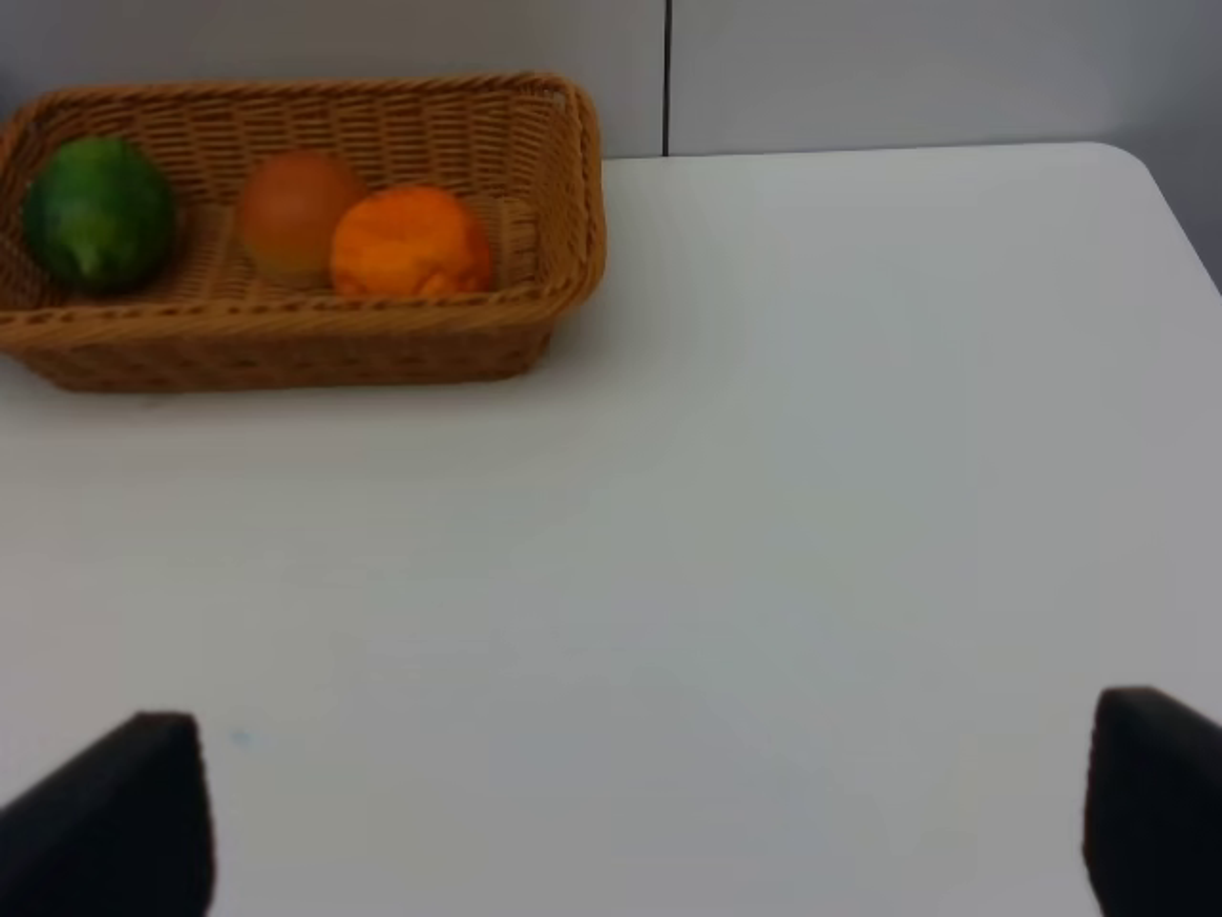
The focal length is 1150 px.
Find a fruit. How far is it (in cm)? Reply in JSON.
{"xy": [100, 214], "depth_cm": 53.6}
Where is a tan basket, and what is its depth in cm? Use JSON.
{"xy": [506, 142], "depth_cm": 62.0}
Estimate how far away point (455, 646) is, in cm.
44.6
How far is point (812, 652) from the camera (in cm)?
43.9
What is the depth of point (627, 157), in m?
0.67
